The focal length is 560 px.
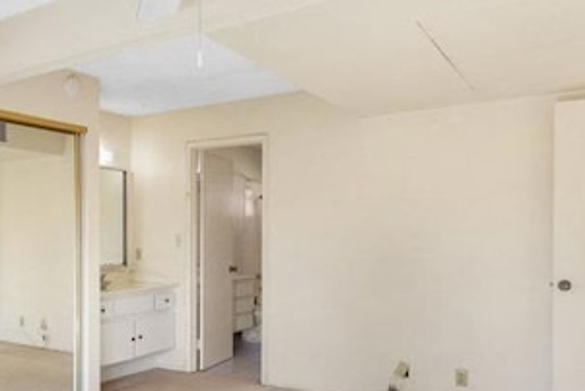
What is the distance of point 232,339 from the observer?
18.7 feet

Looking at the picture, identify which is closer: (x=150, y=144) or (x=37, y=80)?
(x=37, y=80)

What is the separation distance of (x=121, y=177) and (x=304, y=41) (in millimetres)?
3028

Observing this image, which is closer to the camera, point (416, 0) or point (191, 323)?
point (416, 0)

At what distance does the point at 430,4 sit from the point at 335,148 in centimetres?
227

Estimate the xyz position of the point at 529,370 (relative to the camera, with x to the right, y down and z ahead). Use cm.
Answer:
(150, 117, 404)

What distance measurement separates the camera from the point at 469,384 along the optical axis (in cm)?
415

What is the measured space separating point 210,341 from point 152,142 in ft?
6.53

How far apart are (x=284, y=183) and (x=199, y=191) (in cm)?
88

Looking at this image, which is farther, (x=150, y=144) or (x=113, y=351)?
(x=150, y=144)

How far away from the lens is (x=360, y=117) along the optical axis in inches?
180

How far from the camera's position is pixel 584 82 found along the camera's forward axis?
3857mm

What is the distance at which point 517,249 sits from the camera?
4.13m

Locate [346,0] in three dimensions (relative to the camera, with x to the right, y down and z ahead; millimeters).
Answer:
(182, -740, 2280)

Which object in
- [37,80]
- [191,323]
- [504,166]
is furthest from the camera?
[191,323]

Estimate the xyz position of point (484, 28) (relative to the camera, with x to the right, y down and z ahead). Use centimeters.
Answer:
(81, -73, 277)

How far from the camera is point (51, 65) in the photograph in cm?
278

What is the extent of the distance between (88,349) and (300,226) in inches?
77.2

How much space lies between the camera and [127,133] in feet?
17.4

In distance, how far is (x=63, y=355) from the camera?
378 cm

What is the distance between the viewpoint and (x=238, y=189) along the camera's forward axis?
6.03m

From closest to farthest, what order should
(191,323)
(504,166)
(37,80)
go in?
(37,80)
(504,166)
(191,323)

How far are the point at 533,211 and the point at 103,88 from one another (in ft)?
10.4
